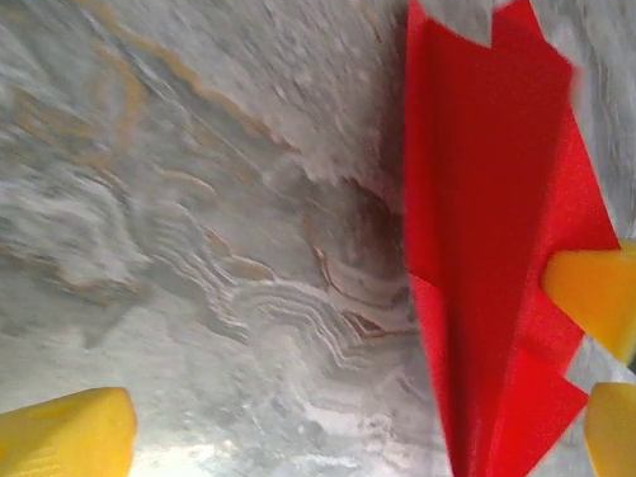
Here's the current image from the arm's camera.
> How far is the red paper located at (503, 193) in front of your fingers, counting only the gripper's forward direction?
6.8 centimeters.
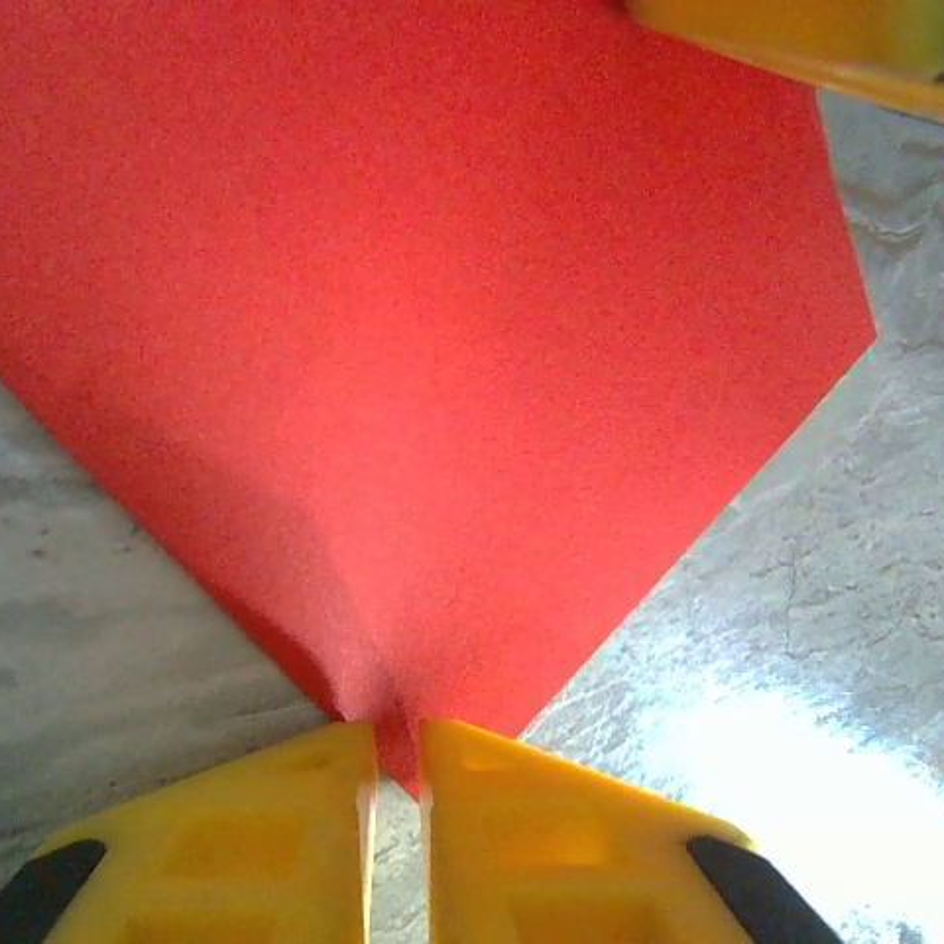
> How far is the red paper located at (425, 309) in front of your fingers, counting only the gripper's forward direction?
1.0 centimeters.
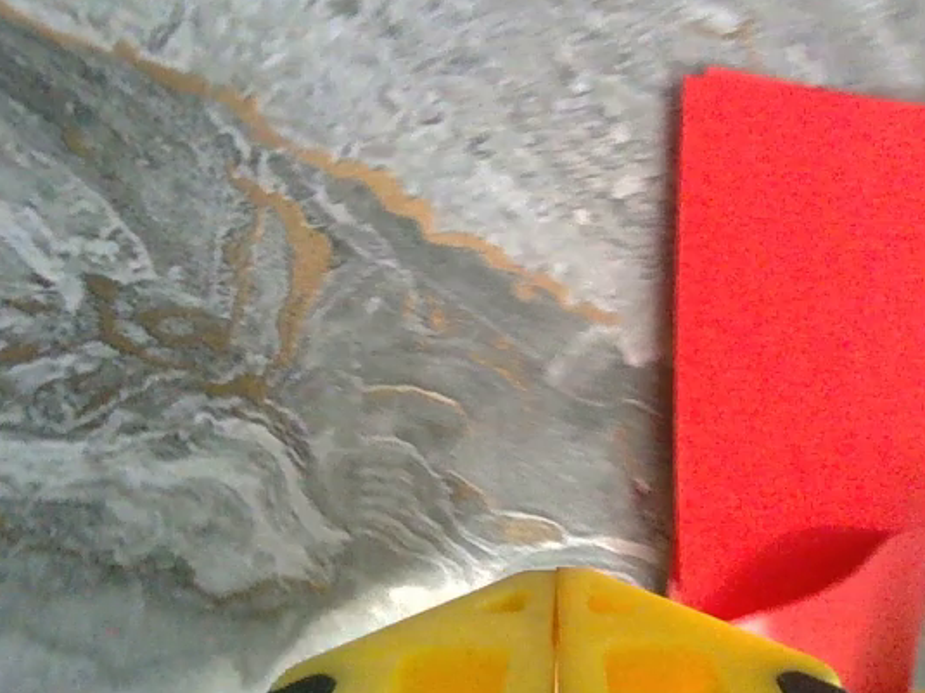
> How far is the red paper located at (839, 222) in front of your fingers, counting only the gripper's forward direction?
5.9 centimeters.
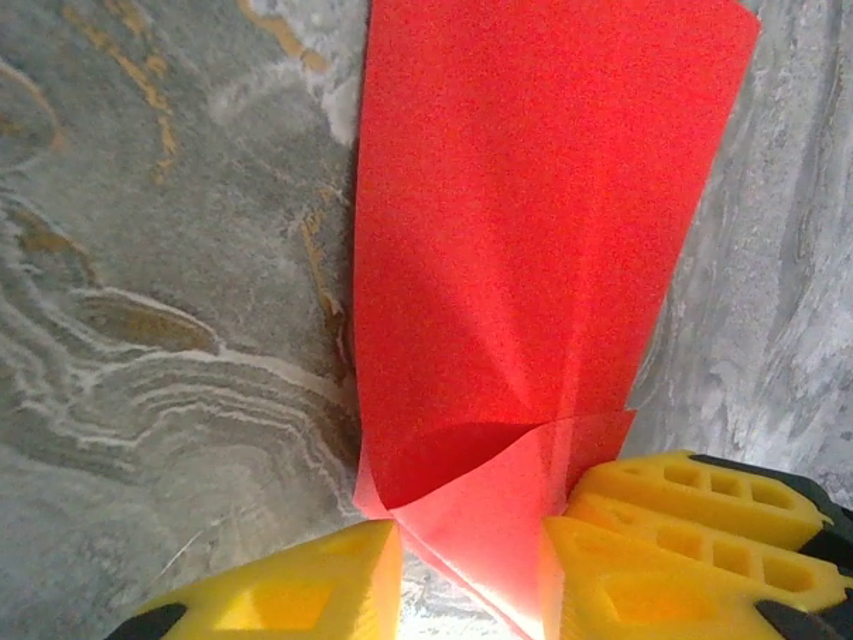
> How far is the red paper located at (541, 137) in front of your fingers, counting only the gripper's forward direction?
3.3 centimeters.
